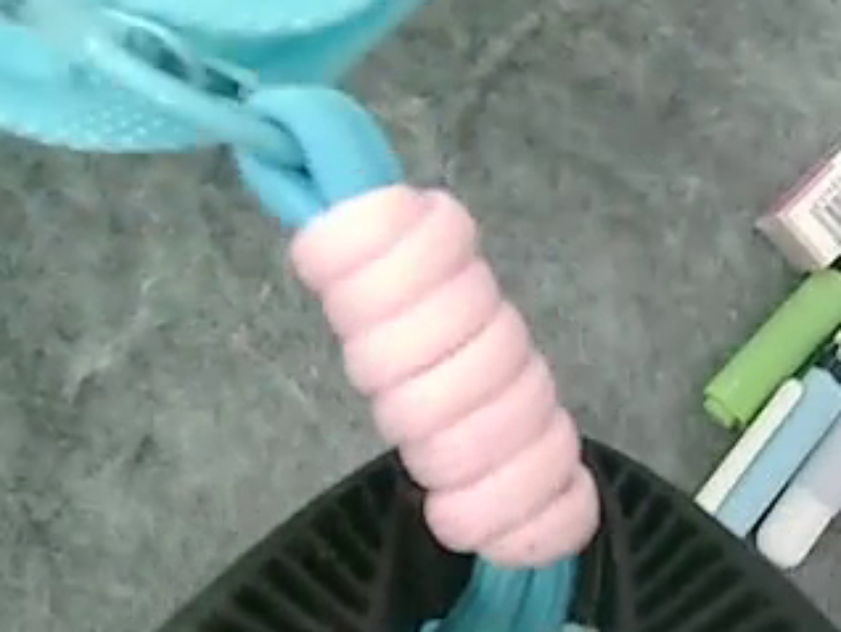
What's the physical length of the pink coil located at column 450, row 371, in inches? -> It's 1.5 inches long.
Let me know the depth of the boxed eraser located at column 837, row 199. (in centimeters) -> About 25.7 centimeters from the camera.
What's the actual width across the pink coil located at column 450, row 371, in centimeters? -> 1.6 centimeters, roughly.
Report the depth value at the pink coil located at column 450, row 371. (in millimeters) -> 108 millimeters or so.
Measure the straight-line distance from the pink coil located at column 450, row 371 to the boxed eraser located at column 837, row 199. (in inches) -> approx 6.5 inches
